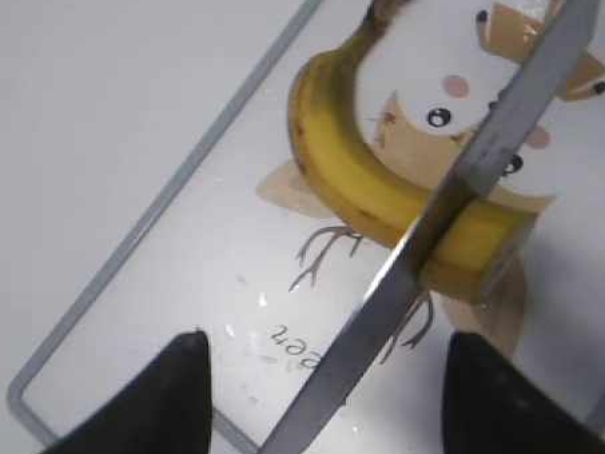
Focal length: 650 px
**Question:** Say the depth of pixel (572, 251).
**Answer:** 0.291 metres

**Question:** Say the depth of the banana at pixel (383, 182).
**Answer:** 0.281 metres

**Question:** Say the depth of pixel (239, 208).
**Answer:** 0.321 metres

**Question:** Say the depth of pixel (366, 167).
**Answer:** 0.284 metres

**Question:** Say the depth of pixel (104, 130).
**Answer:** 0.346 metres

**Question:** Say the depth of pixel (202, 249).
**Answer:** 0.322 metres

